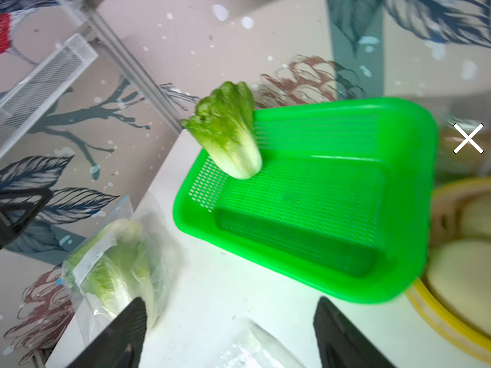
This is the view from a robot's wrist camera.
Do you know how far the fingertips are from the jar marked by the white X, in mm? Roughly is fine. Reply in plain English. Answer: 315 millimeters away.
